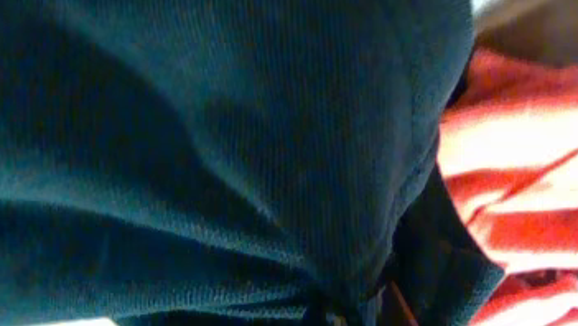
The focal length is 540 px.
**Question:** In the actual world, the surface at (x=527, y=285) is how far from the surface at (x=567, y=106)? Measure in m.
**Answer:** 0.080 metres

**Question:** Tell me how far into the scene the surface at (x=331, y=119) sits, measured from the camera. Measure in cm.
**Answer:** 9.7 centimetres

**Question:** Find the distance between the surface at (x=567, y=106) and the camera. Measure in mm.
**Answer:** 120 millimetres

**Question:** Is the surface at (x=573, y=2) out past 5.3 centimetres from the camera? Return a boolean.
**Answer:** True

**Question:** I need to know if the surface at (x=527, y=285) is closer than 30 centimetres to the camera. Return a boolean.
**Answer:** True

